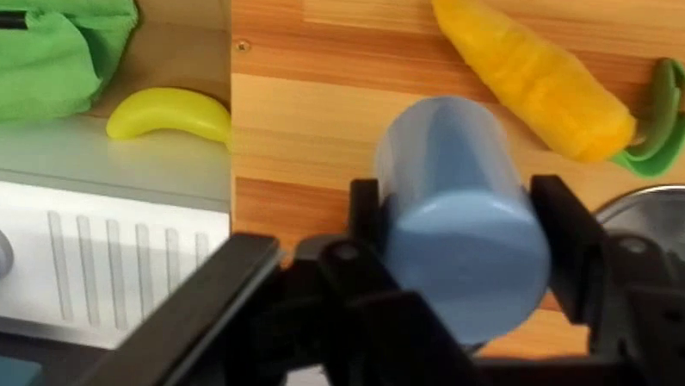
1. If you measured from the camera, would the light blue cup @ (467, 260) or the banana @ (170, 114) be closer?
the light blue cup
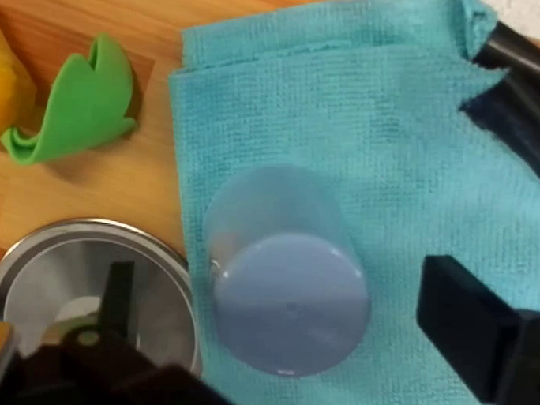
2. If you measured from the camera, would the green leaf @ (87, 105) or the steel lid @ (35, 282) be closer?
the green leaf
